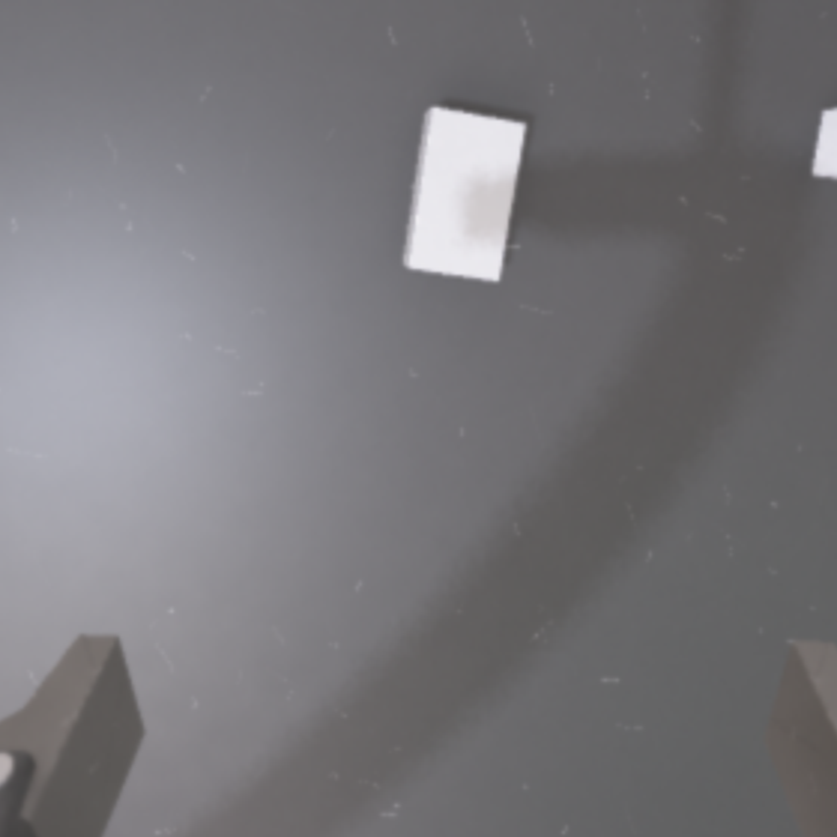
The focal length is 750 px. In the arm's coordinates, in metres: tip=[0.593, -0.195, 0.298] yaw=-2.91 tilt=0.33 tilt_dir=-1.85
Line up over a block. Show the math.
Block: pixel (461, 192)
Where the gripper would land: (363, 330)
Gap right in the image ≈ 0.049 m
Gap up in the image ≈ 0.075 m
Image right, in the arm's axes = (cos(yaw), sin(yaw)) = (cos(-2.91), sin(-2.91)) = (-0.973, -0.230)
Image up, in the arm's axes = (-sin(yaw), cos(yaw)) = (0.230, -0.973)
Move = gap right · image right + gap up · image up = 0.049 · (-0.973, -0.230) + 0.075 · (0.230, -0.973) = (-0.030, -0.084) m
Target = tip + move = (0.593, -0.195) + (-0.030, -0.084) = (0.563, -0.279) m
Distance to move = √((-0.030)² + (-0.084)²) = 0.089 m
Lined up before the move (within 0.02 m)? 0.089 ≥ 0.02, so no
